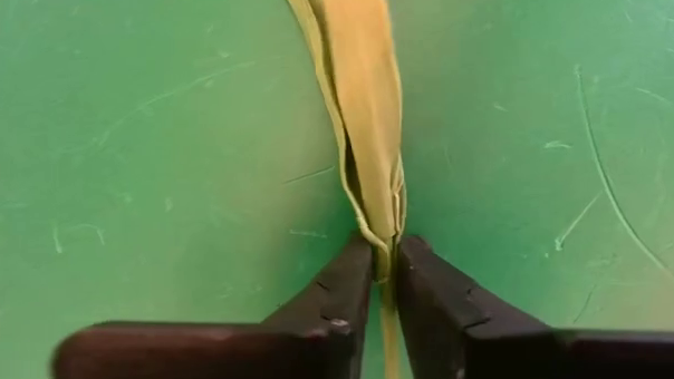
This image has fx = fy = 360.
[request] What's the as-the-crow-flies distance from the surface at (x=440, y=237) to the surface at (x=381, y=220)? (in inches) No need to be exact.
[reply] 1
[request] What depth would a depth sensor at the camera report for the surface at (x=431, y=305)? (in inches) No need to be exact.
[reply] 3
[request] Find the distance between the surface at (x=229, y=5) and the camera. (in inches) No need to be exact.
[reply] 4
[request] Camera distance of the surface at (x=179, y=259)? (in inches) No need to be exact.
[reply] 4
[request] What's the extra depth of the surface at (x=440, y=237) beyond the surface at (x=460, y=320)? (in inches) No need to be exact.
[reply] 2
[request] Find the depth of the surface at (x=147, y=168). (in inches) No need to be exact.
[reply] 4
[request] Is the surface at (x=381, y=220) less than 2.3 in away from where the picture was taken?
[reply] no
